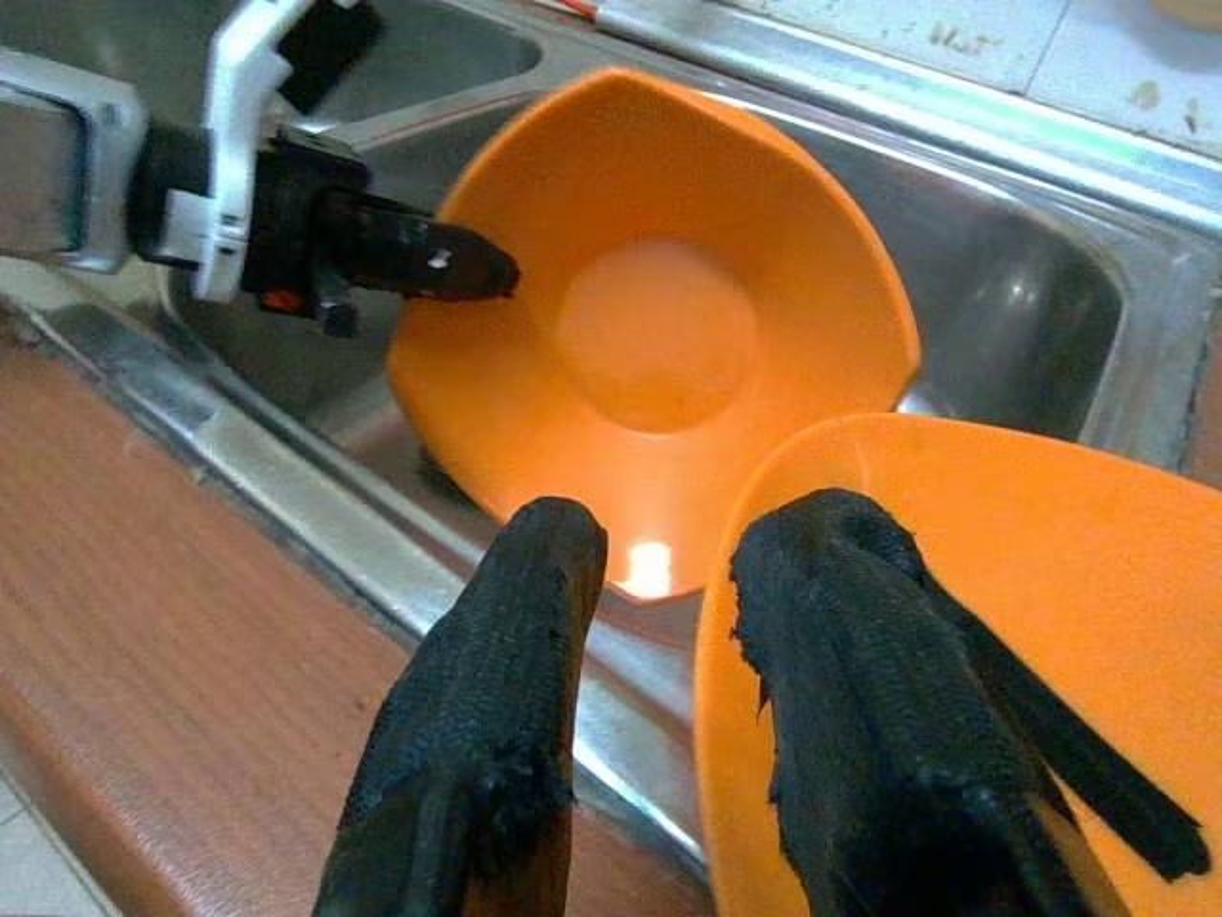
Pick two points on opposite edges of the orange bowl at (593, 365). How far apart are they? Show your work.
True size ≈ 19.6 cm
Edges: (462, 487), (813, 161)
Apparent size = sqrt((813 - 462)^2 + (487 - 161)^2) = 479 px
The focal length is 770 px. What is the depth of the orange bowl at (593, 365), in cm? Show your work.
Depth = focal length * true size / apparent size = 770 * 19.6 / 479 = 31.5 cm
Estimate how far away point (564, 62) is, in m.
0.507
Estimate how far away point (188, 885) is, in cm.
13.9
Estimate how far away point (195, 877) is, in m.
0.140
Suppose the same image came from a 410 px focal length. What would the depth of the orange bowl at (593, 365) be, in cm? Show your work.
Depth = focal length * true size / apparent size = 410 * 19.6 / 479 = 16.8 cm
